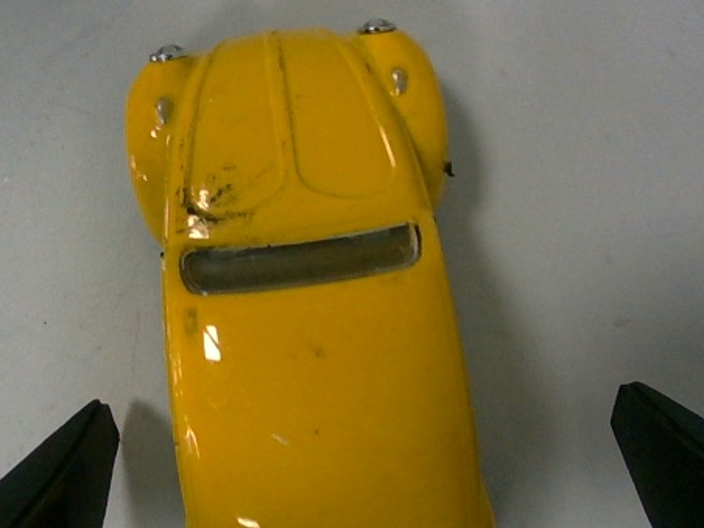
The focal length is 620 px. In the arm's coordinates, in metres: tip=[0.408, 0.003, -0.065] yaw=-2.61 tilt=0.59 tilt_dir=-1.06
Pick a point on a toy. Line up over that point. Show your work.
Toy: pixel (310, 354)
Going straight down, the gripper lands at: (335, 405)
Error right in the image ~ -0.005 m
Error up in the image ~ 0.010 m
Image right, in the arm's axes = (cos(yaw), sin(yaw)) = (cos(-2.61), sin(-2.61)) = (-0.862, -0.507)
Image up, in the arm's axes = (-sin(yaw), cos(yaw)) = (0.507, -0.862)
Move = error right * image right + error up * image up = -0.005 * (-0.862, -0.507) + 0.010 * (0.507, -0.862) = (0.009, -0.006) m
Goal = tip + move = (0.408, 0.003) + (0.009, -0.006) = (0.417, -0.003) m
Length of the move = sqrt(0.009**2 + (-0.006)**2) = 0.011 m
Lined up already (within 0.02 m)? 0.011 < 0.02, so yes
